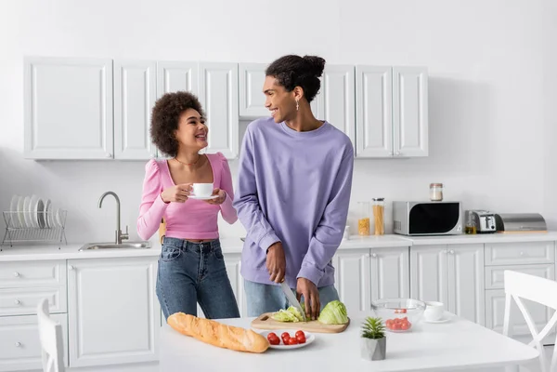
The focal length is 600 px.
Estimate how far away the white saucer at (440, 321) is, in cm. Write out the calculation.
Opposite edges: (424, 321), (449, 316)
Physical span ≈ 8.0 cm
Span in pixels = √((449 - 424)² + (321 - 316)²) = 25 px
Distance = focal length · physical span / span in pixels = 600 · 8.0 / 25 = 192.0 cm
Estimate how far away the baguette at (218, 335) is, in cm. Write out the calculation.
Opposite edges: (167, 321), (269, 346)
Physical span ≈ 27.2 cm
Span in pixels = √((269 - 167)² + (346 - 321)²) = 105 px
Distance = focal length · physical span / span in pixels = 600 · 27.2 / 105 = 155.4 cm
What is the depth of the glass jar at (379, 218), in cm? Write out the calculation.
Opposite edges: (378, 197), (378, 235)
Physical span ≈ 26.5 cm
Span in pixels = 235 - 197 = 38 px
Distance = focal length · physical span / span in pixels = 600 · 26.5 / 38 = 418.4 cm
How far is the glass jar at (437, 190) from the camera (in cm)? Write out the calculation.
Opposite edges: (436, 182), (436, 201)
Physical span ≈ 12.8 cm
Span in pixels = 201 - 182 = 19 px
Distance = focal length · physical span / span in pixels = 600 · 12.8 / 19 = 404.2 cm
